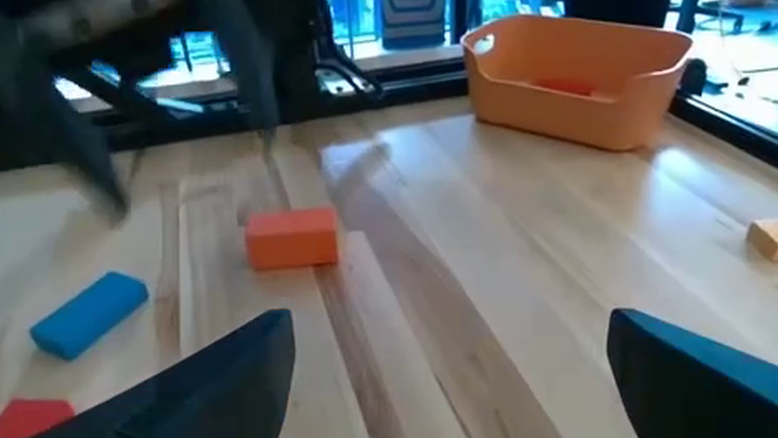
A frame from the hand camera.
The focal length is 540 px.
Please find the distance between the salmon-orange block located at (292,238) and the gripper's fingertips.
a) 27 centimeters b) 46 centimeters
a
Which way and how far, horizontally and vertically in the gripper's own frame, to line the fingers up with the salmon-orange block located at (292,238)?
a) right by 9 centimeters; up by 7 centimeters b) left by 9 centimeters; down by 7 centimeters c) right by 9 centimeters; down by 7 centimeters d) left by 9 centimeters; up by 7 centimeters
b
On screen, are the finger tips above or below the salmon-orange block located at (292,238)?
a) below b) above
a
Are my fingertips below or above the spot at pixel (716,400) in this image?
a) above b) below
a
